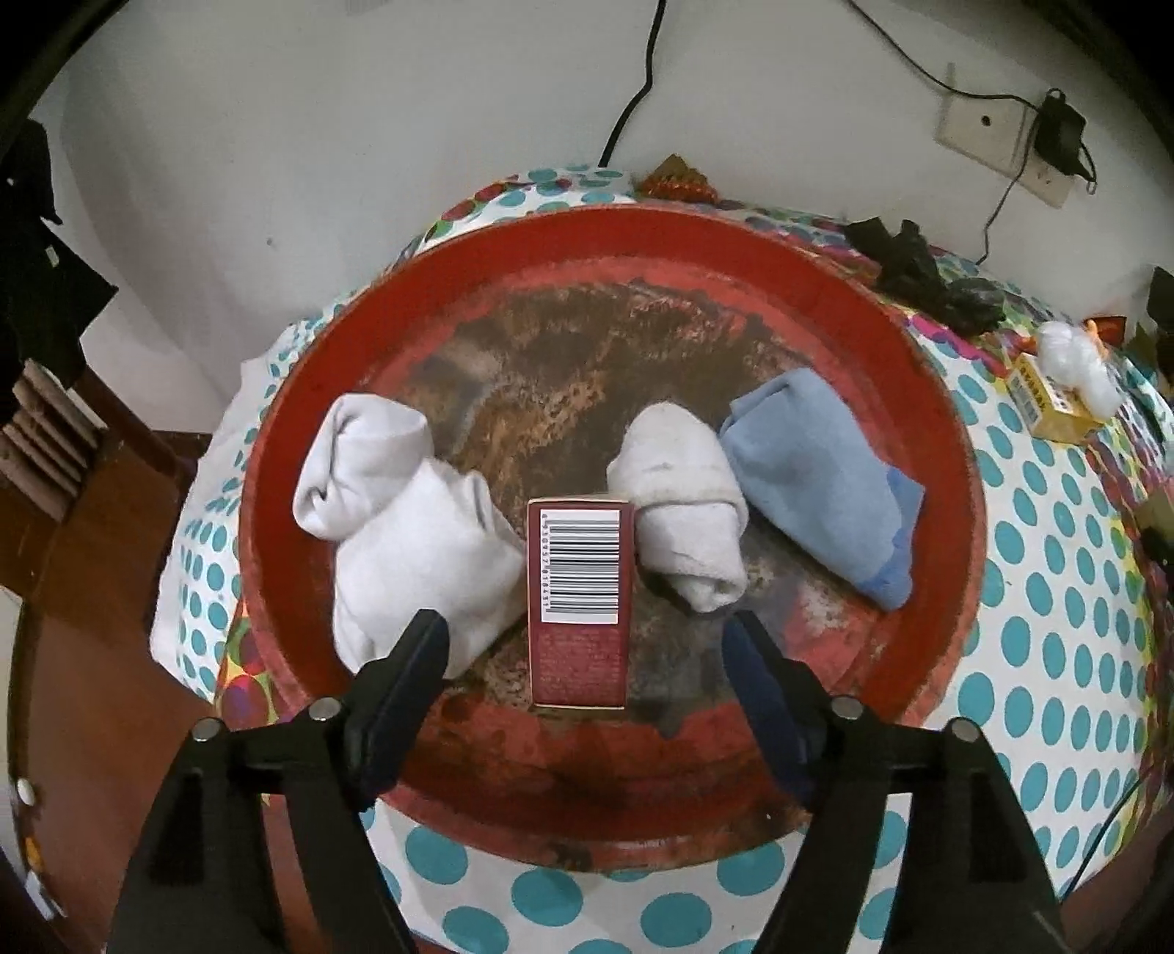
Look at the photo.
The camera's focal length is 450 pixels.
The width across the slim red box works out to 2.8 cm.
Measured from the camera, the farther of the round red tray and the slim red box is the round red tray.
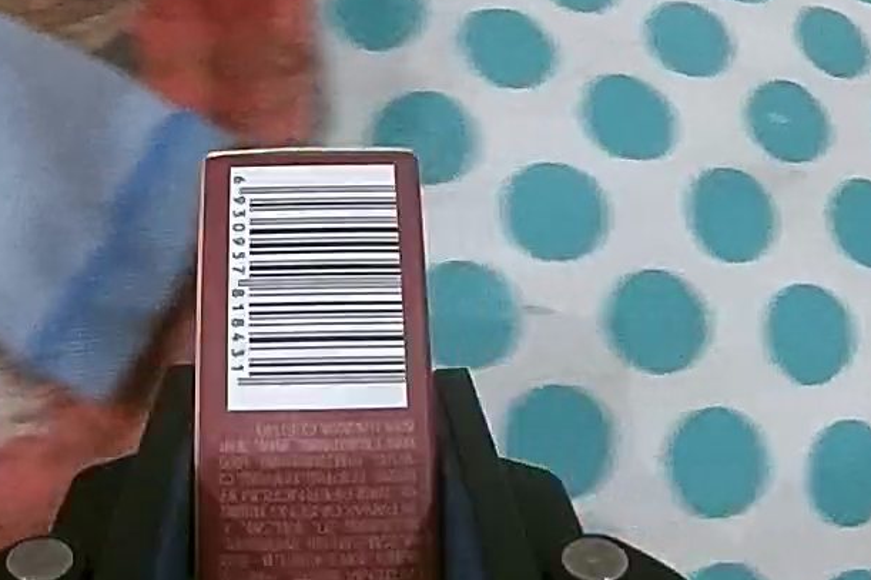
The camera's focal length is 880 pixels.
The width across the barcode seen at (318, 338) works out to 2.0 cm.
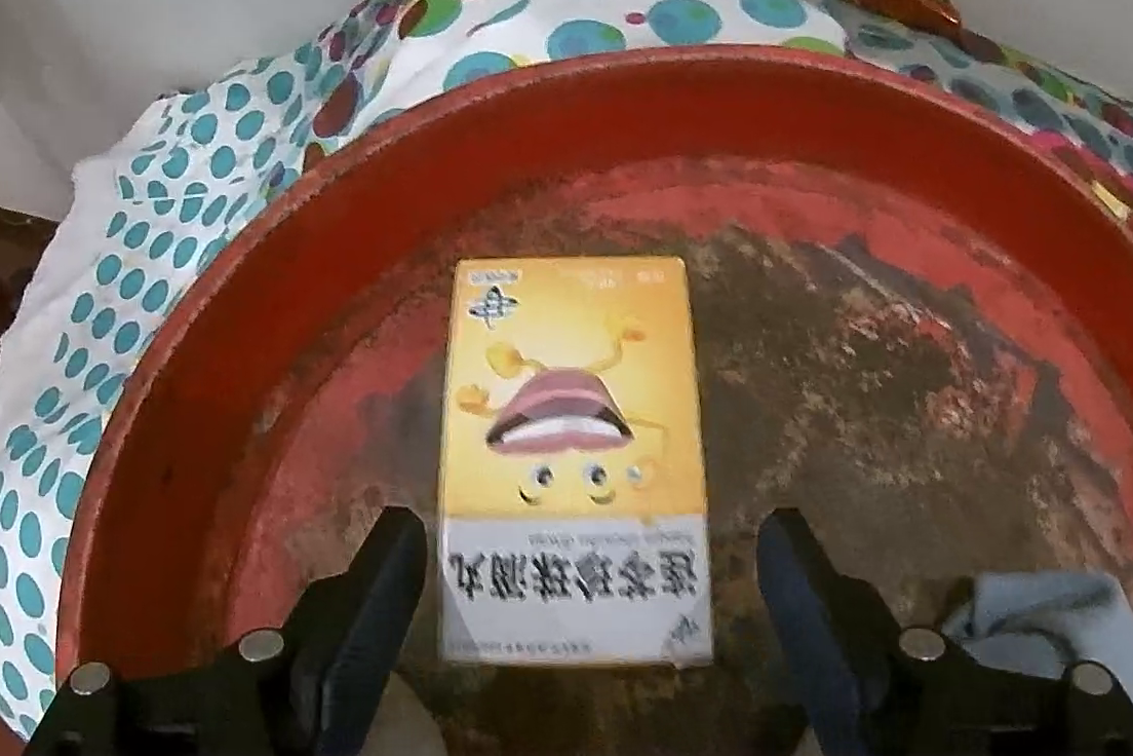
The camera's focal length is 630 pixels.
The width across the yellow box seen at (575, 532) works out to 5.0 cm.
